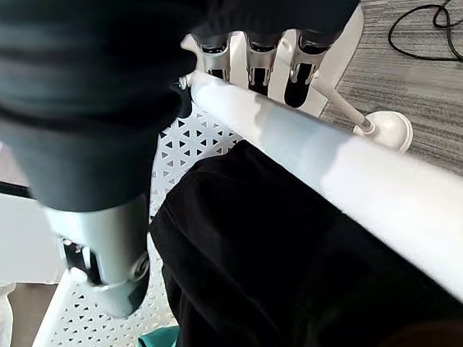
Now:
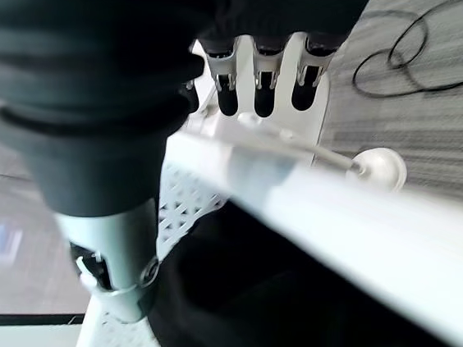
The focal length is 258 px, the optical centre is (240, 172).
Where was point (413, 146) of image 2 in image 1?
[427, 116]
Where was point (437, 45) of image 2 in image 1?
out of view
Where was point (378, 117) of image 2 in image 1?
[403, 79]
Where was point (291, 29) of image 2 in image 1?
on the gripper
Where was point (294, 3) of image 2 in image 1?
on the gripper
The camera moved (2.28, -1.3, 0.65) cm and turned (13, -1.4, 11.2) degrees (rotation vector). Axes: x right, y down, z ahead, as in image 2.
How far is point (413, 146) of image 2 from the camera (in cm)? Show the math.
In image 1: (427, 116)
Lens distortion: small
Without the rotation = (427, 116) rotated by (-13, 1.4, -11.2) degrees = (421, 140)
Shift in x = 421 - 413 = 8 px, too small to triangulate
Depth by eye ≈ 54.0 cm
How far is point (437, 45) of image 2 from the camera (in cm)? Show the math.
In image 1: out of view, so can't triangulate
Depth by eye ≈ 54.9 cm
